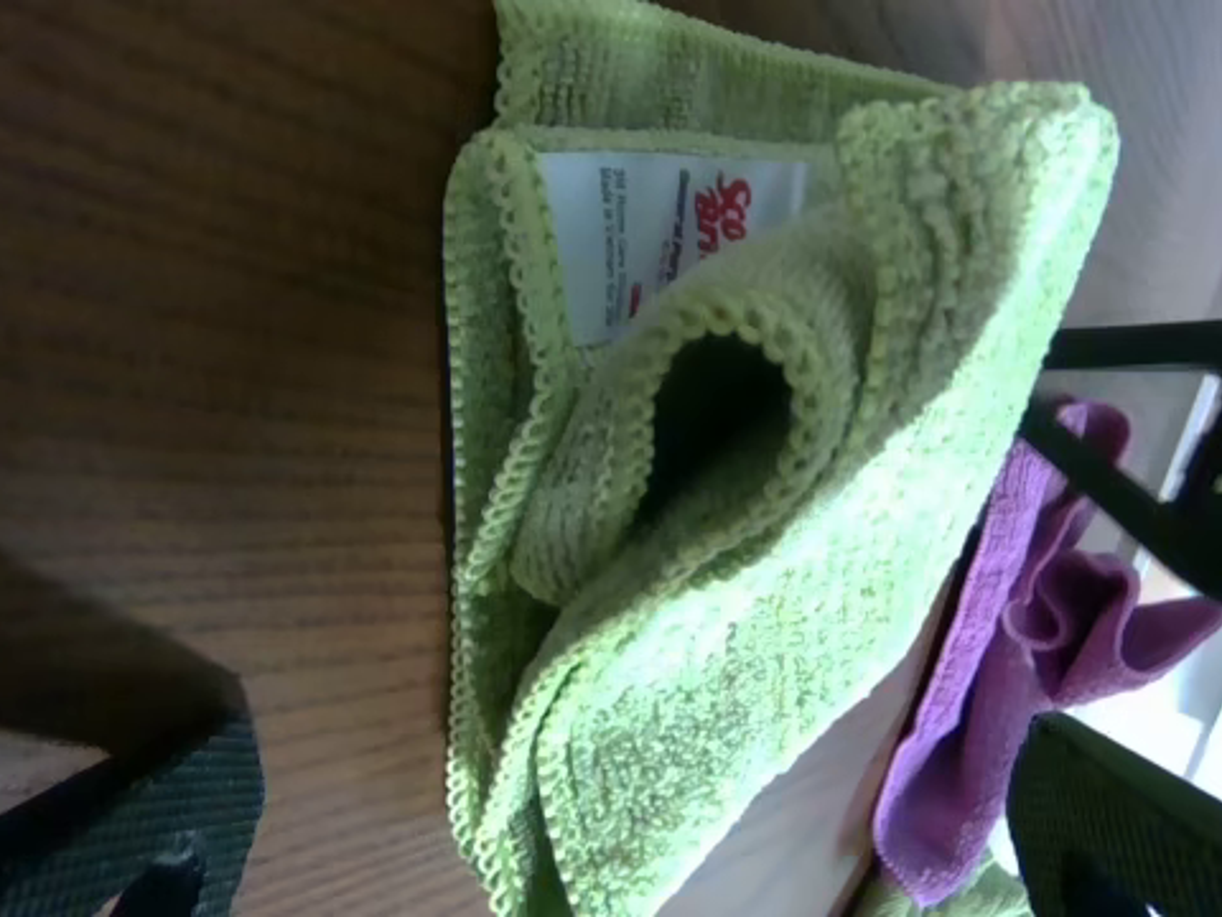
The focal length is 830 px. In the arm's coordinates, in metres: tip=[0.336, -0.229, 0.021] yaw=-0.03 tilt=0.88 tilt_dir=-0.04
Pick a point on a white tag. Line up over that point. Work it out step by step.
White tag: pixel (650, 207)
Going straight down, the gripper lands at: (538, 703)
Gap right in the image ≈ 0.028 m
Gap up in the image ≈ 0.055 m
Image right, in the arm's axes = (cos(yaw), sin(yaw)) = (cos(-0.03), sin(-0.03)) = (1.000, -0.030)
Image up, in the arm's axes = (-sin(yaw), cos(yaw)) = (0.030, 1.000)
Move = gap right * image right + gap up * image up = 0.028 * (1.000, -0.030) + 0.055 * (0.030, 1.000) = (0.030, 0.054) m
Goal = tip + move = (0.336, -0.229) + (0.030, 0.054) = (0.366, -0.175) m
Distance to move = sqrt(0.030^2 + 0.054^2) = 0.062 m
Lined up before moving (within 0.02 m)? 0.062 >= 0.02, so no
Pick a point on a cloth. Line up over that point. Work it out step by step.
Cloth: pixel (1057, 645)
Going straight down, the gripper lands at: (538, 703)
Gap right in the image ≈ 0.317 m
Gap up in the image ≈ -0.179 m (as if seen from straight overhead; perspective puts the point's pixel above the landing spot)
Image right, in the arm's axes = (cos(yaw), sin(yaw)) = (cos(-0.03), sin(-0.03)) = (1.000, -0.030)
Image up, in the arm's axes = (-sin(yaw), cos(yaw)) = (0.030, 1.000)
Move = gap right * image right + gap up * image up = 0.317 * (1.000, -0.030) + (-0.179) * (0.030, 1.000) = (0.312, -0.189) m
Goal = tip + move = (0.336, -0.229) + (0.312, -0.189) = (0.648, -0.418) m
Distance to move = sqrt(0.312^2 + (-0.189)^2) = 0.365 m
Lined up before moving (within 0.02 m)? 0.365 >= 0.02, so no
